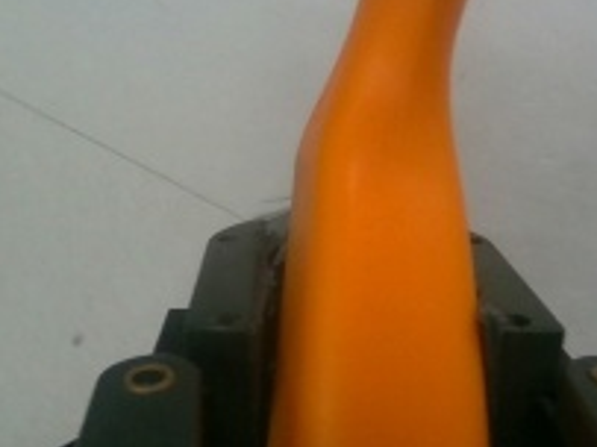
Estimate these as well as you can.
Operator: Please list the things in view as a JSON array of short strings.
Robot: ["smooth orange object resembling a handle", "dark gripper jaws", "pale surface with a thin line"]
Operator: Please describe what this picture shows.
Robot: The picture shows a close view of a smooth orange object, resembling a handle, positioned between the dark jaws of a gripper against a pale surface.
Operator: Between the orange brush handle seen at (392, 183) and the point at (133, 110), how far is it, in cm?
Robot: 12.2 cm
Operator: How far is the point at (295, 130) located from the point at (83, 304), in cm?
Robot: 7.1 cm
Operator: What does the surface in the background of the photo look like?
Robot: It is a plain, pale grey or off-white surface with a thin dark line across part of it.
